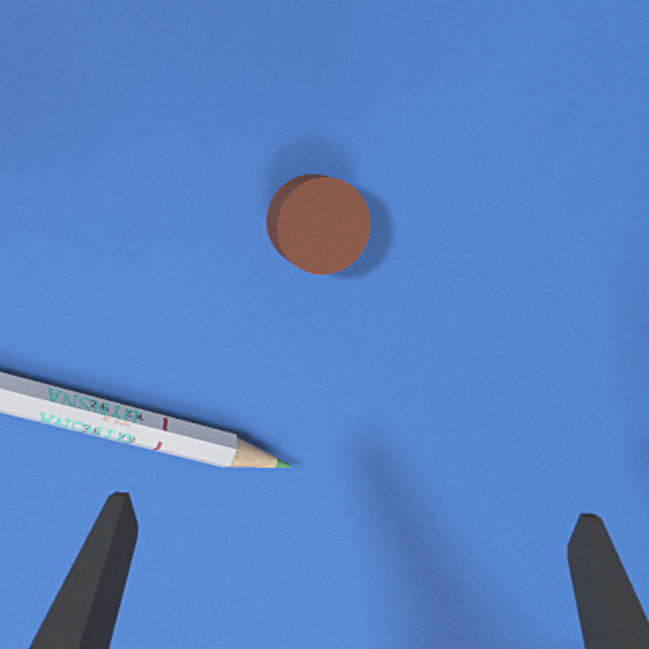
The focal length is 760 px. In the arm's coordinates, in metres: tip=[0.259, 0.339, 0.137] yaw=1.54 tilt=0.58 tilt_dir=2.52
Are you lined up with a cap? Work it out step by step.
Cap: pixel (318, 223)
Going straight down, the gripper lands at: (245, 359)
Gap right in the image ≈ 0.016 m
Gap up in the image ≈ 0.038 m
Image right, in the arm's axes = (cos(yaw), sin(yaw)) = (cos(1.54), sin(1.54)) = (0.031, 1.000)
Image up, in the arm's axes = (-sin(yaw), cos(yaw)) = (-1.000, 0.031)
Move = gap right * image right + gap up * image up = 0.016 * (0.031, 1.000) + 0.038 * (-1.000, 0.031) = (-0.038, 0.017) m
New position = tip + move = (0.259, 0.339) + (-0.038, 0.017) = (0.221, 0.356) m
Length of the move = sqrt((-0.038)^2 + 0.017^2) = 0.042 m
Lined up (within 0.02 m)? 0.042 >= 0.02, so no
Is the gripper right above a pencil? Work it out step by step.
Pencil: pixel (83, 413)
Going straight down, the gripper lands at: (245, 359)
Gap right in the image ≈ -0.041 m
Gap up in the image ≈ -0.007 m
Image right, in the arm's axes = (cos(yaw), sin(yaw)) = (cos(1.54), sin(1.54)) = (0.031, 1.000)
Image up, in the arm's axes = (-sin(yaw), cos(yaw)) = (-1.000, 0.031)
Move = gap right * image right + gap up * image up = -0.041 * (0.031, 1.000) + (-0.007) * (-1.000, 0.031) = (0.006, -0.041) m
New position = tip + move = (0.259, 0.339) + (0.006, -0.041) = (0.265, 0.298) m
Length of the move = sqrt(0.006^2 + (-0.041)^2) = 0.041 m
Lined up (within 0.02 m)? 0.041 >= 0.02, so no
